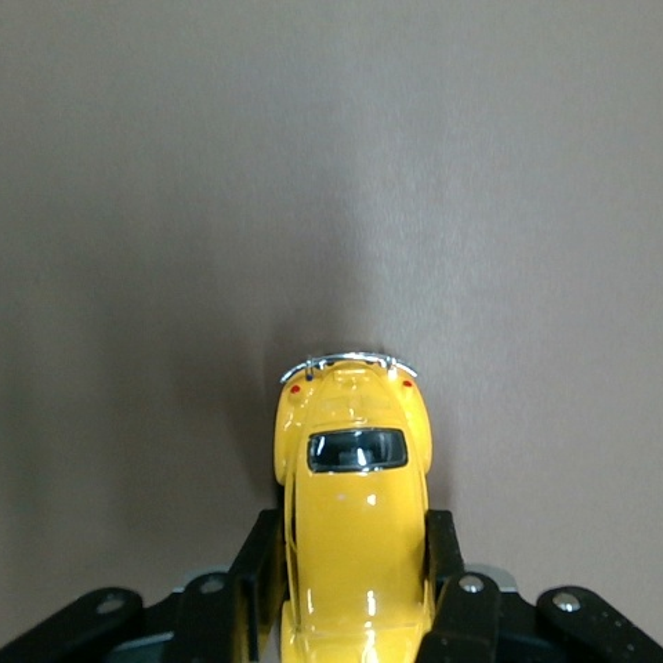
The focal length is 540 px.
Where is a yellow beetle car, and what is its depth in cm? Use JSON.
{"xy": [351, 435], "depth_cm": 13.5}
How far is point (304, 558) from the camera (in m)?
0.131
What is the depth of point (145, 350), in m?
0.153
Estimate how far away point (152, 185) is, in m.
0.150
